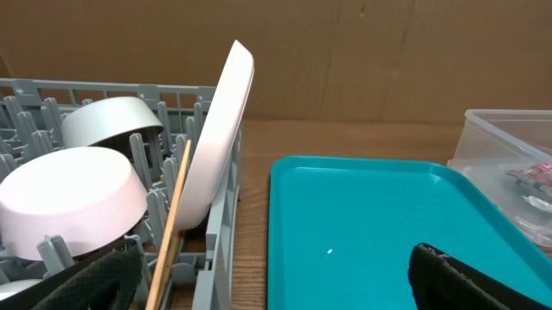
<question>How far ahead of the fingertips is the plate at (222,130), measured along the gripper's pointing direction?</question>
<answer>Estimated 4.1 inches.</answer>
<question>Tell me whether the plate at (222,130) is above or below the gripper axis in the wrist view, and how far.</question>
<answer>Looks like 0.2 inches up.</answer>
<question>Do you need to move left to be aligned with the single rice grain at (329,251)?</question>
<answer>no</answer>
<question>Compared with the jaws, is the plate at (222,130) on the left or the right?</question>
<answer>Left, as far as I can tell.</answer>
<question>What's the distance to the single rice grain at (329,251) from the camera position?</question>
<answer>Estimated at 12.1 inches.</answer>
